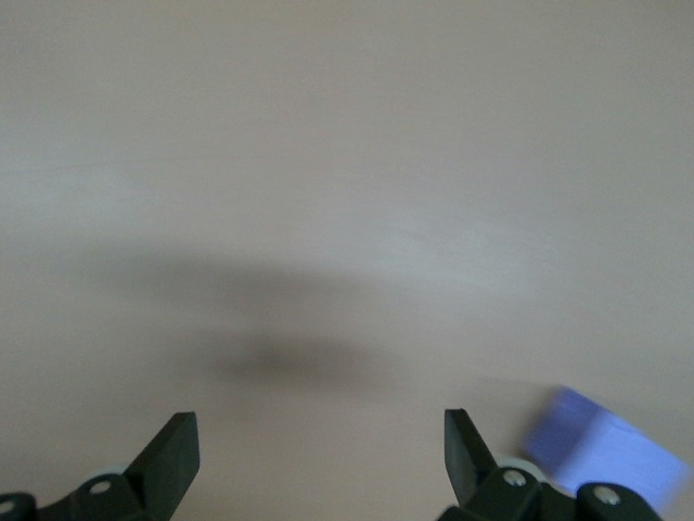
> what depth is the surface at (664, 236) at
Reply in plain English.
The depth of the surface at (664, 236) is 33.5 cm.
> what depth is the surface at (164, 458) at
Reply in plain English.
The depth of the surface at (164, 458) is 12.1 cm.
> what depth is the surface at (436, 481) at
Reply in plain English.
The depth of the surface at (436, 481) is 33.6 cm.
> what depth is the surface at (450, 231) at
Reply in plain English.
The depth of the surface at (450, 231) is 33.8 cm.
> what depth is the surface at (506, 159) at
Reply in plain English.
The depth of the surface at (506, 159) is 33.8 cm.
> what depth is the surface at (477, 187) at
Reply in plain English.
The depth of the surface at (477, 187) is 33.8 cm.
